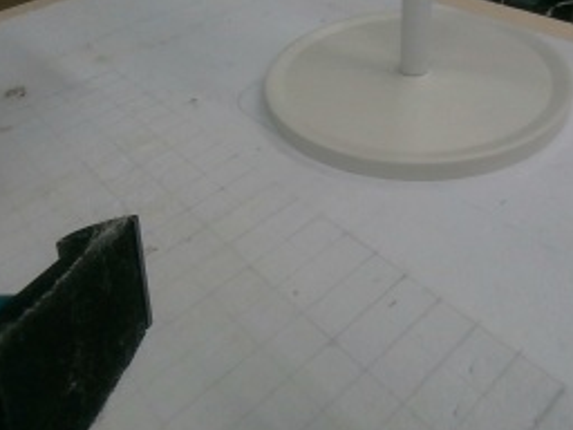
What distance separates the point at <365, 352> from the point at <45, 350>? In cm, please. A rough figure will do. Just the number.
=> 15
distance from camera to the point at <39, 245>? In cm, please. A rough figure will do. Just the number.
=> 27
What's the straight distance from the point at <39, 245> over to the point at <567, 415>? In cm, please. A rough figure will do. Just the number.
=> 26
Next, the distance between the point at <314, 23> and the point at <157, 343>. In cm, please. A rough figure will do. Just the number.
=> 32
